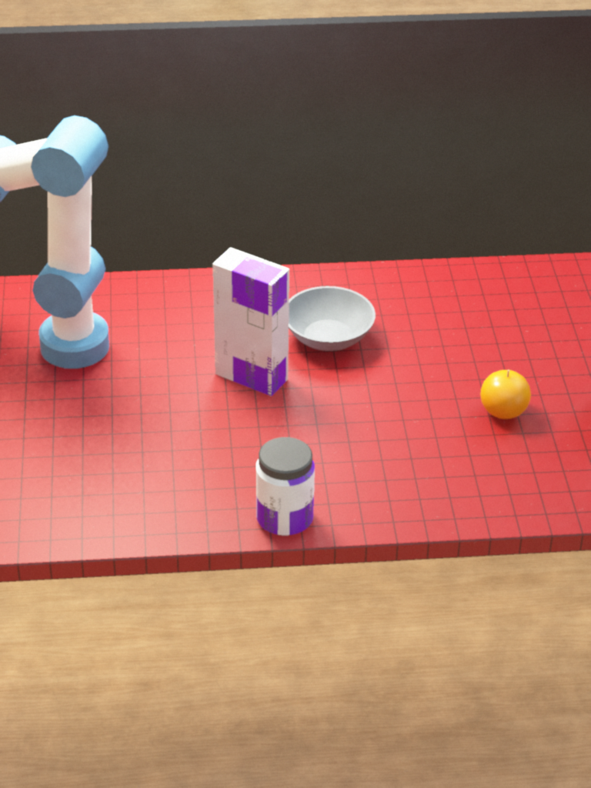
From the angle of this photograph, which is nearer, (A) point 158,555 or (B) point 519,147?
(A) point 158,555

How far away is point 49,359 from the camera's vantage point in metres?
2.311

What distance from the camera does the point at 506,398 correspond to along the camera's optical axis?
220.5 centimetres

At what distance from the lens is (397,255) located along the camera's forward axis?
2866 mm

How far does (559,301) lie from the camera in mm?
2440

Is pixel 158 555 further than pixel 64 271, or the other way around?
pixel 64 271

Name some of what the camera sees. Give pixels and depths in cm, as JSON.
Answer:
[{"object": "bowl", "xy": [329, 317], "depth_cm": 239.4}]

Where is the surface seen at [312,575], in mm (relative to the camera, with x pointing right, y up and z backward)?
(30, -329, -3181)

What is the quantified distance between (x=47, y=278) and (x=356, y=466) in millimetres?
462

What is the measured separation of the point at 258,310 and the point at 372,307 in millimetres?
221

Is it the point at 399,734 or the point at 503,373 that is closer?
the point at 503,373

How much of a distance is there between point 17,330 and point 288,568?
3.229ft

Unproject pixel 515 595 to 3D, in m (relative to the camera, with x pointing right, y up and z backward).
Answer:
(0.397, -0.362, -3.149)

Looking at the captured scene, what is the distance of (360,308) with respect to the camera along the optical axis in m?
2.378

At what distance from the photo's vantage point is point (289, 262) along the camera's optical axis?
2.857 metres

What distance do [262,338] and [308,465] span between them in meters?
0.257

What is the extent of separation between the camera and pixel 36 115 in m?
2.641

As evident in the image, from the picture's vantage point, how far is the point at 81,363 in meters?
2.303
